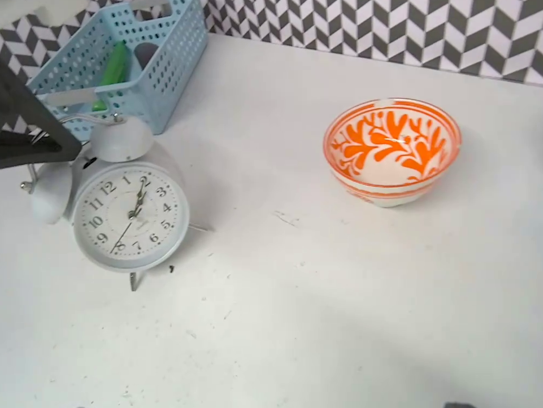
Input: Please report how much more distance separates the camera from pixel (51,247) than from pixel (504,269). A rough figure will do.
Output: About 4 inches.
Input: Please report how much more distance separates the camera from pixel (184,89) than from pixel (416,106). A rough figure will do.
Output: About 8 inches.
Input: What's the distance from my viewpoint to pixel (396,365)? A rough figure will do.
Output: About 10 inches.
Input: how far past pixel (468,345) is pixel (0,358), depth-wise
A rough figure will do.
Output: About 2 inches.
